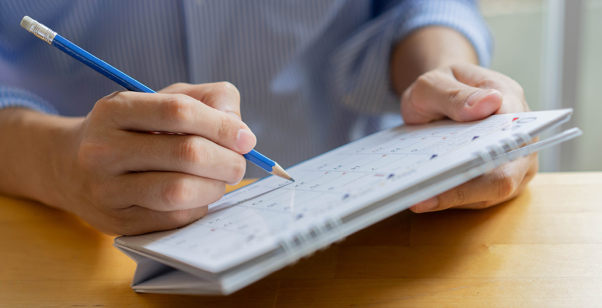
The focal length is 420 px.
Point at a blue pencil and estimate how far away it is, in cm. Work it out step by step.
Location: (125, 81)
Endpoints: (21, 21), (293, 180)
Span in the image = sqrt((293 - 21)^2 + (180 - 21)^2) = 315 px
Actual span ≈ 15.7 cm
Distance = focal length * actual span / span in the image = 420 * 15.7 / 315 = 20.9 cm
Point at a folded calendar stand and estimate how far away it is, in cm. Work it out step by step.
Location: (330, 199)
Endpoints: (132, 282), (569, 109)
Span in the image = sqrt((569 - 132)^2 + (282 - 109)^2) = 470 px
Actual span ≈ 19.8 cm
Distance = focal length * actual span / span in the image = 420 * 19.8 / 470 = 17.7 cm
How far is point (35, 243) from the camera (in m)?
0.25
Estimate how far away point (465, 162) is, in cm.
16.7
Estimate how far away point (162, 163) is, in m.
0.20
